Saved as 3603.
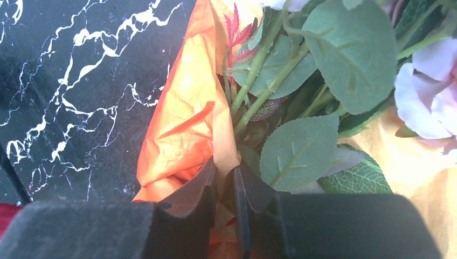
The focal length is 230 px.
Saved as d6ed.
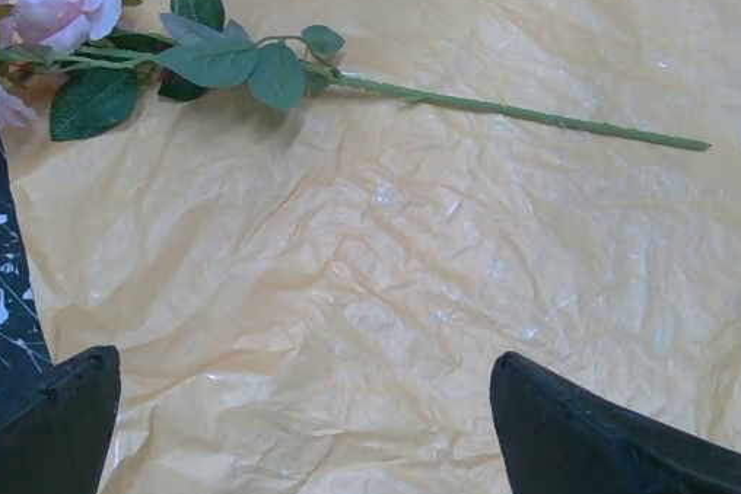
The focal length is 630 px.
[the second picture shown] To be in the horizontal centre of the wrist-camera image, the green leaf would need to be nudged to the right.
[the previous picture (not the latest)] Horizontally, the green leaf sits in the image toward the right.
